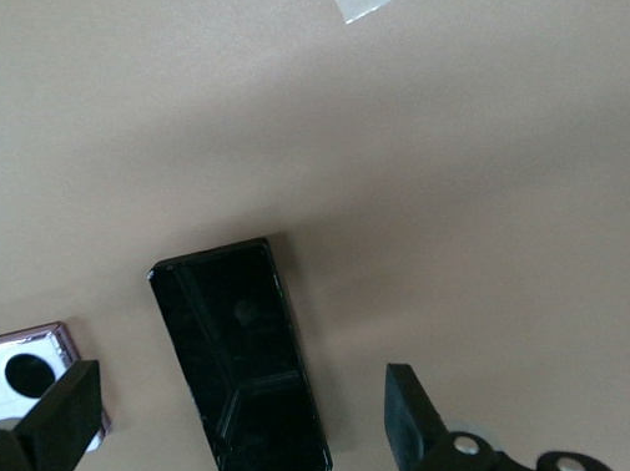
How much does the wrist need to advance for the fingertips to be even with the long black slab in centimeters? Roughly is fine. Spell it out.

twelve centimetres

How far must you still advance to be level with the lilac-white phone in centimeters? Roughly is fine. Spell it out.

twelve centimetres

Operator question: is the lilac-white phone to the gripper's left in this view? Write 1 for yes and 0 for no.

1

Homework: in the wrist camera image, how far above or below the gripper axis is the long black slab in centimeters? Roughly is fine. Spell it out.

down: six centimetres

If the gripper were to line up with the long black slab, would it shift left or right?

left

